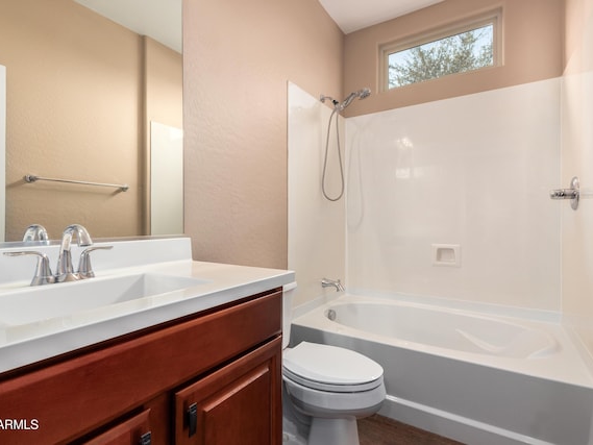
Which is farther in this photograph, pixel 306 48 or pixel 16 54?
pixel 306 48

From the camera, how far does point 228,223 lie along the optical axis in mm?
1570

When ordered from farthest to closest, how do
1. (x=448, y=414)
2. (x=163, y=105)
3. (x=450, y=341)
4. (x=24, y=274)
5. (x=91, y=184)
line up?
(x=450, y=341)
(x=448, y=414)
(x=163, y=105)
(x=91, y=184)
(x=24, y=274)

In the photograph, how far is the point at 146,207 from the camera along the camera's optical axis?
1.23m

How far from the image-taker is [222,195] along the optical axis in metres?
1.54

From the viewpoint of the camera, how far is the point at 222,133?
1534mm

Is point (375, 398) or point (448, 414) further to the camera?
point (448, 414)

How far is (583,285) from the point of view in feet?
5.12

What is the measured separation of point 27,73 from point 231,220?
0.90 m

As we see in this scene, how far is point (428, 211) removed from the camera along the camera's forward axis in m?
2.37

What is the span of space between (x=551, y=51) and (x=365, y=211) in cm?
154

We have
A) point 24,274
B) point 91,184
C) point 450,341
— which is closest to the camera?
point 24,274

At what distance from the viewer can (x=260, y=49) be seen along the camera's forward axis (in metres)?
1.78

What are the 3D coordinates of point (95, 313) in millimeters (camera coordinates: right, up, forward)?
(-342, -154, 554)

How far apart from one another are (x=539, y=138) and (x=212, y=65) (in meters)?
2.00

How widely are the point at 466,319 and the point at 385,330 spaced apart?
1.79ft

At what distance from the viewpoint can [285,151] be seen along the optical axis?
6.42 feet

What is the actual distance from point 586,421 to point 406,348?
0.70m

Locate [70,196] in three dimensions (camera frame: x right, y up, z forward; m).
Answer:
(-0.71, 0.08, 1.02)

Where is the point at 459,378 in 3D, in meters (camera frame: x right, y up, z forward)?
(0.75, -0.72, 1.50)

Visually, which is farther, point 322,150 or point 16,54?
point 322,150

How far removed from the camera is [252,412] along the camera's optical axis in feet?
2.77

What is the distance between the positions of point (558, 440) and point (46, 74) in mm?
2289
